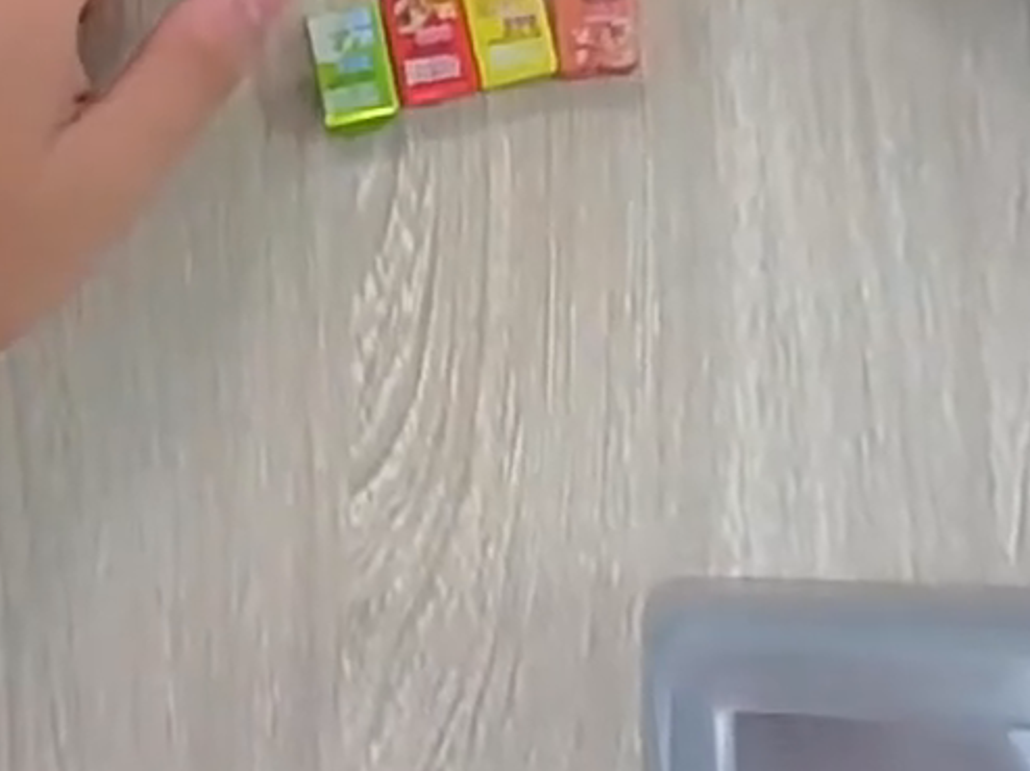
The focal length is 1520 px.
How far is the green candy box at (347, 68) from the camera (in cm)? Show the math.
Edges: (341, 8), (366, 130)
True size ≈ 2.8 cm
Size in the image = sqrt((366 - 341)^2 + (130 - 8)^2) = 125 px
Depth = focal length * true size / size in the image = 1520 * 2.8 / 125 = 34.0 cm
